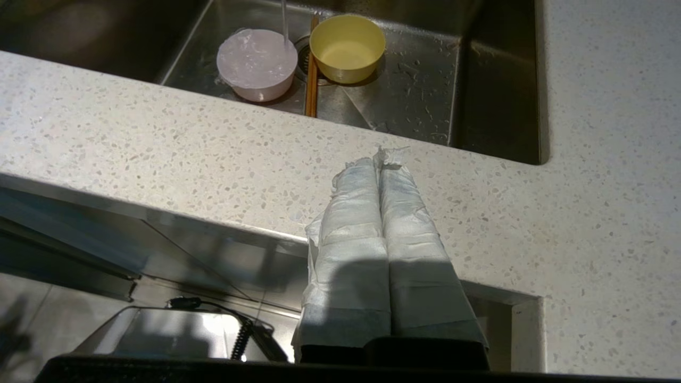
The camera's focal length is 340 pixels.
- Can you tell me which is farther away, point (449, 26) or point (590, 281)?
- point (449, 26)
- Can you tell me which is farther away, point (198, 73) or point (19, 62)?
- point (198, 73)
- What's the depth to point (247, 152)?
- 0.245 m
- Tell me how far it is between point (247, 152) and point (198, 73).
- 0.414 m
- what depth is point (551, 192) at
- 0.241 m
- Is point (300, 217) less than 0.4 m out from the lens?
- yes
